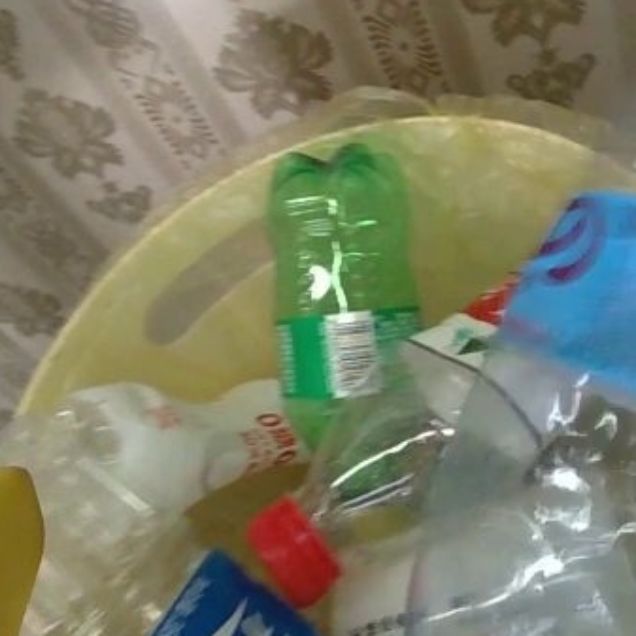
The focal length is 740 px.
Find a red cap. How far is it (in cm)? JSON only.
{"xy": [291, 546], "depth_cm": 22.3}
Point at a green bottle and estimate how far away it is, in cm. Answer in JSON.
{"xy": [348, 295], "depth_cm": 28.3}
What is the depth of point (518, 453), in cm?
21.4
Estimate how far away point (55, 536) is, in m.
0.20
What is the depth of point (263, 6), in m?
0.38
